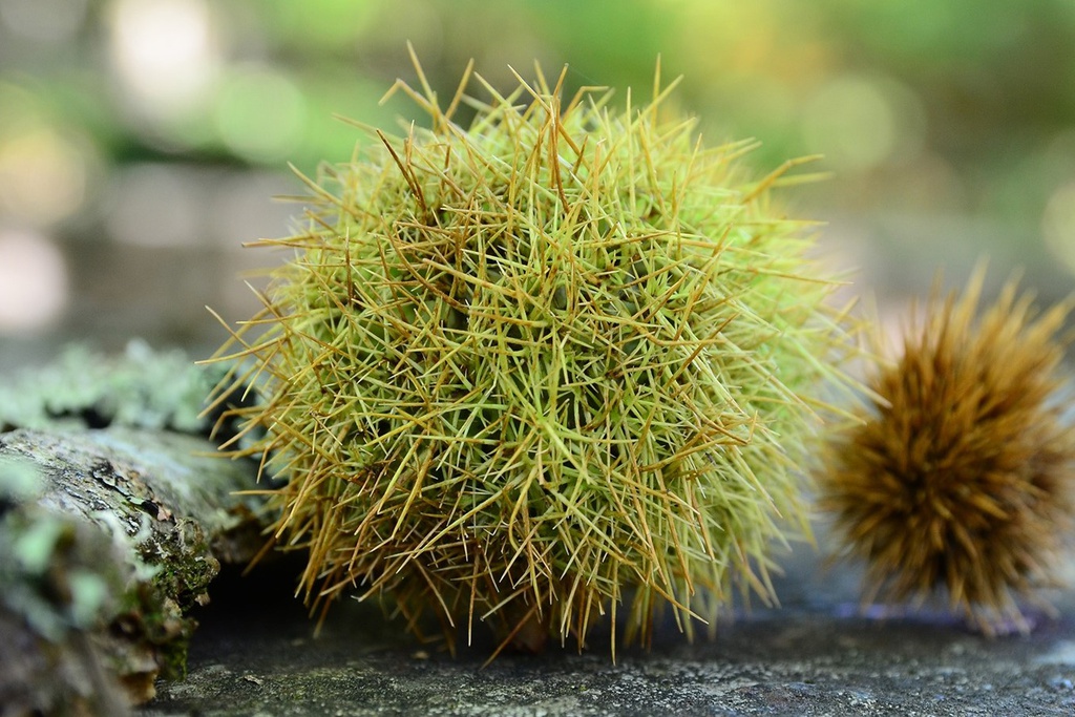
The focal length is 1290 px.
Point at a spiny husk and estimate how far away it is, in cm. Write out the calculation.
Location: (538, 368)
Endpoints: (232, 412), (843, 325)
Apparent size = sqrt((843 - 232)**2 + (412 - 325)**2) = 617 px
Actual size ~ 6.5 cm
Depth = focal length * actual size / apparent size = 1290 * 6.5 / 617 = 13.6 cm
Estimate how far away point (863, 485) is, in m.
0.16
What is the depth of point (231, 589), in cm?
15.7
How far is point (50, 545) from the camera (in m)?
0.11
